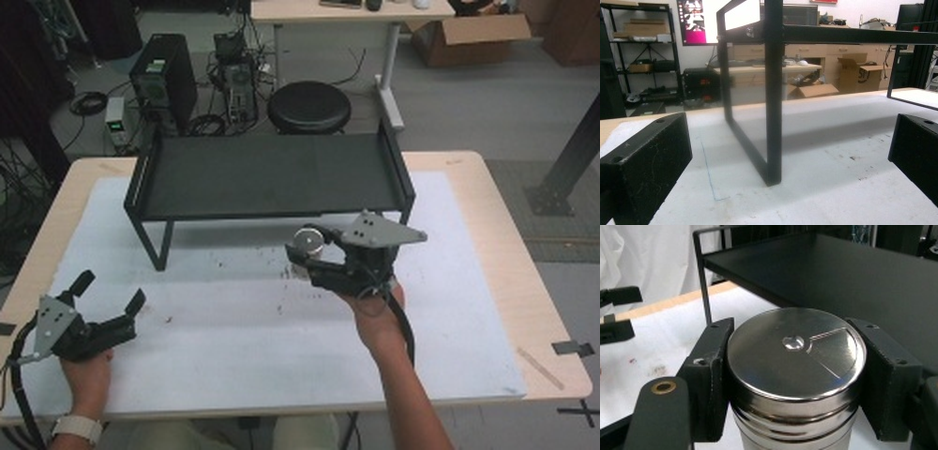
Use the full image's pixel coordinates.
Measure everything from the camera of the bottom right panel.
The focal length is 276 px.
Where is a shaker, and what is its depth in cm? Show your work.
Position in the image: (794, 382)
Edges: (730, 391), (860, 391)
Size in pixels = 860 − 730 = 130 px
Actual size ≈ 3.6 cm
Distance = focal length × actual size / size in pixels = 276 × 3.6 / 130 = 7.6 cm
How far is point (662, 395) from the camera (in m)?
0.064
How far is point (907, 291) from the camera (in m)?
0.252
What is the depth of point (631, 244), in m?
1.594
